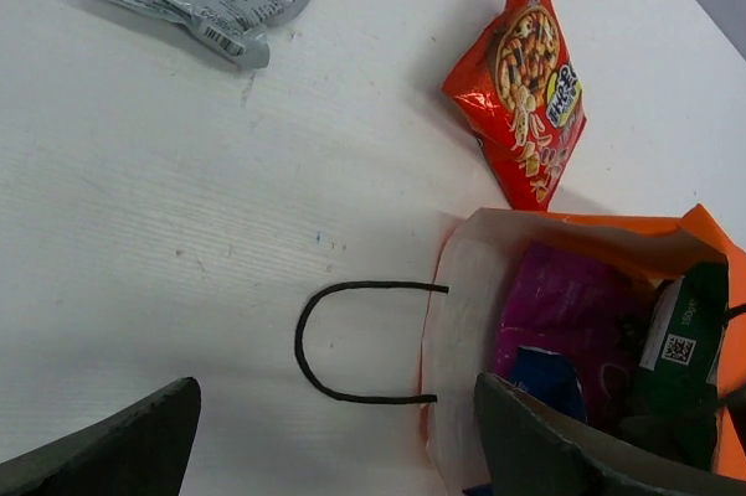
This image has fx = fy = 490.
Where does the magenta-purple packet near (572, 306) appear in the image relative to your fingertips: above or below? The magenta-purple packet near (572, 306) appears above the fingertips in the image.
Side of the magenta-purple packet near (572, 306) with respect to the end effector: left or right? From what I can see, right.
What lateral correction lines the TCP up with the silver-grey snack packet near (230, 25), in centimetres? Roughly 5.3 centimetres to the left for the silver-grey snack packet near (230, 25).
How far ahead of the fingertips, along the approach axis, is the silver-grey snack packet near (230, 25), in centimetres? Approximately 16.5 centimetres.
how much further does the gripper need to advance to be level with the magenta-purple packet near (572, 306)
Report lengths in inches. 5.4 inches ahead.
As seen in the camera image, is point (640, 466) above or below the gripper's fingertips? In the camera image, point (640, 466) is below the gripper's fingertips.
